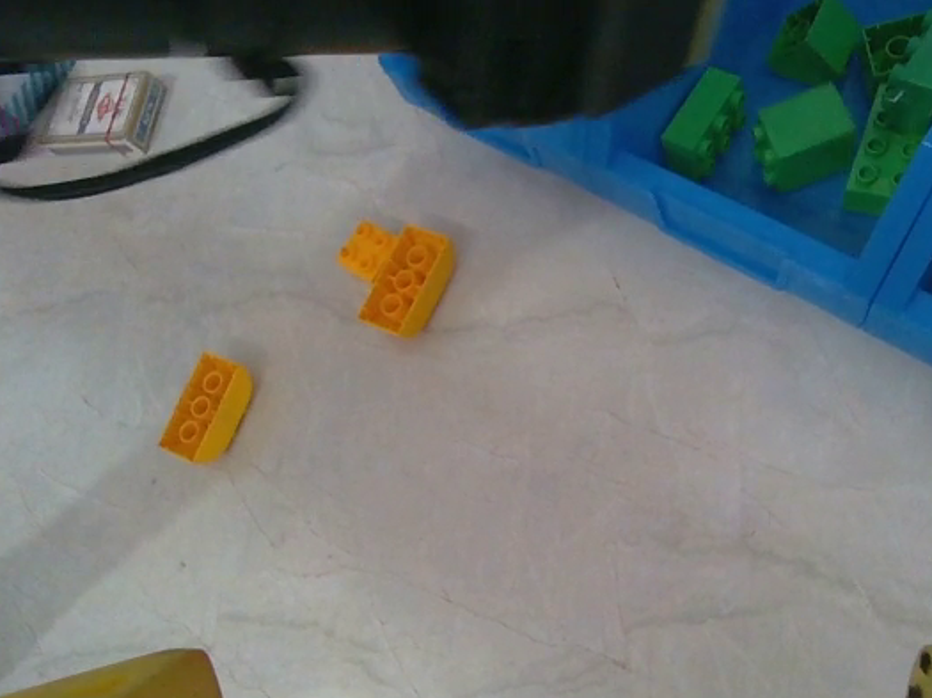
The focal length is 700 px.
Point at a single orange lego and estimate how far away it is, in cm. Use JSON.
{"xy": [206, 405], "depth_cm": 42.2}
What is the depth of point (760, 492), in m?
0.34
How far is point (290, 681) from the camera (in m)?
0.38
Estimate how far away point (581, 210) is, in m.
0.41
